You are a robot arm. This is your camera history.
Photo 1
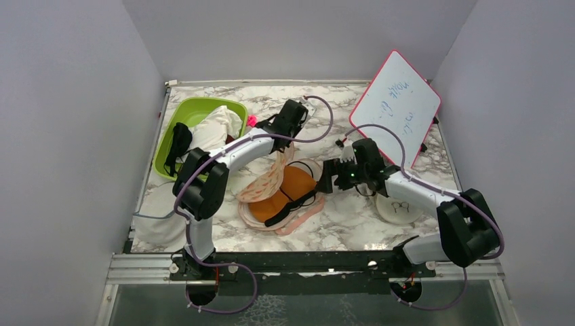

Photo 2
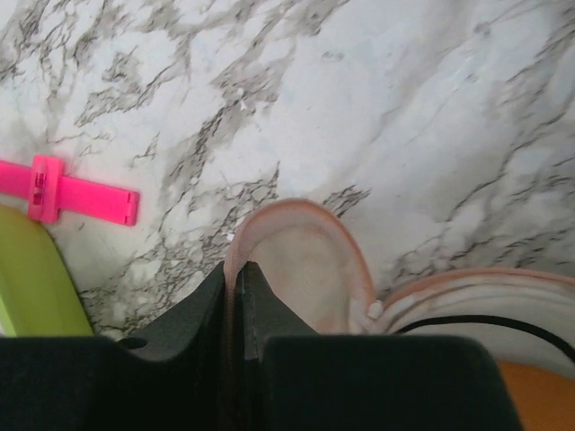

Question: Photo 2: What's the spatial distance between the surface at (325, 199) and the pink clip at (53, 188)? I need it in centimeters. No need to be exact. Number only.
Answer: 20

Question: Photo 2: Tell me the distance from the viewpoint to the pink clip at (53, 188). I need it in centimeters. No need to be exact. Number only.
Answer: 28

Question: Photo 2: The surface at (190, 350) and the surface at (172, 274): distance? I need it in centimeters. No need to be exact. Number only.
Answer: 22

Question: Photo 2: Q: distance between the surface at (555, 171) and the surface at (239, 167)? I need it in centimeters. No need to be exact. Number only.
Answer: 17

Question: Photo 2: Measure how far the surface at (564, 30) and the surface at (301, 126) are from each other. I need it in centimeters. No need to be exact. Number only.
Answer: 14

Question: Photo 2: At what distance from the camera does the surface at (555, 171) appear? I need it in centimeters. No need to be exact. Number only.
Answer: 21

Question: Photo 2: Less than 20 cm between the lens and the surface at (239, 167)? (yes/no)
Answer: no

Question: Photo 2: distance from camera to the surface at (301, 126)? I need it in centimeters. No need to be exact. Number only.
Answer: 24

